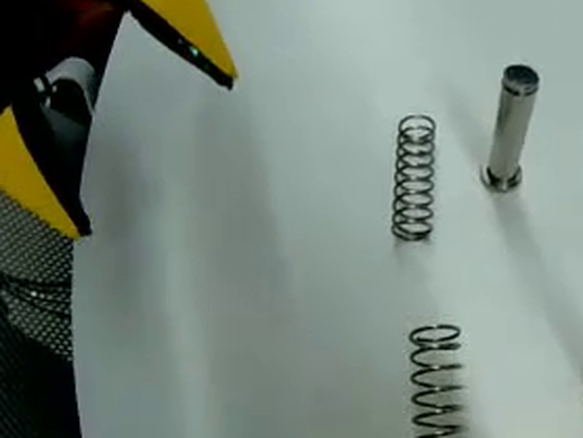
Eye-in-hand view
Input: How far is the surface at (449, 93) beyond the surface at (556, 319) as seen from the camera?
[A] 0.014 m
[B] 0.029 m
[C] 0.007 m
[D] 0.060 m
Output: D
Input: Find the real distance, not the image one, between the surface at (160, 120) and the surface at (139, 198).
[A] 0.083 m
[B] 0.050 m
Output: B
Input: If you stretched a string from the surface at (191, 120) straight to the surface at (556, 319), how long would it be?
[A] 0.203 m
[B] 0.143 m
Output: A
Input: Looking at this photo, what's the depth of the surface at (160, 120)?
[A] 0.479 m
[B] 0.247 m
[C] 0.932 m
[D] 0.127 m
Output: B
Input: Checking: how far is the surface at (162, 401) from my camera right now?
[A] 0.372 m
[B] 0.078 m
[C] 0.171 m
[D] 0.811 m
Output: C
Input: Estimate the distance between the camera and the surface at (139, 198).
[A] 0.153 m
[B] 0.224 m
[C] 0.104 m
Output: B
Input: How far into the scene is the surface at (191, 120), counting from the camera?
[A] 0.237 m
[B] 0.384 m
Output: A
